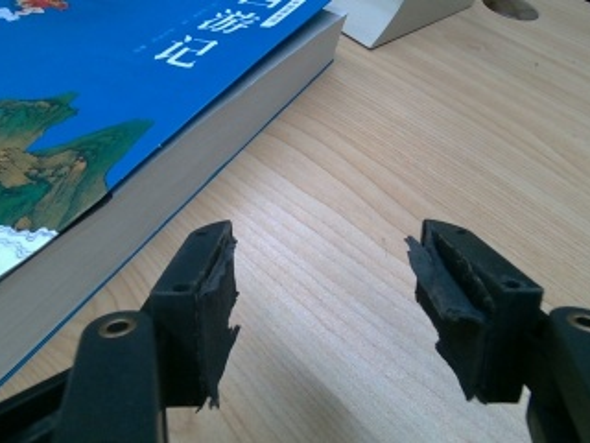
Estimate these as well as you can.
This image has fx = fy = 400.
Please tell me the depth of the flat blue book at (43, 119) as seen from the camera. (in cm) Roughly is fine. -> 15cm
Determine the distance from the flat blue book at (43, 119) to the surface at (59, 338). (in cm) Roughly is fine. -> 8cm
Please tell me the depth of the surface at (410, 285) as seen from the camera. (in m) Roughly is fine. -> 0.16m
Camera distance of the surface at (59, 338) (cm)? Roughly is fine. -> 13cm
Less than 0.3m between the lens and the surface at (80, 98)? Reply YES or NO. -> YES
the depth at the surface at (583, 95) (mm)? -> 268mm
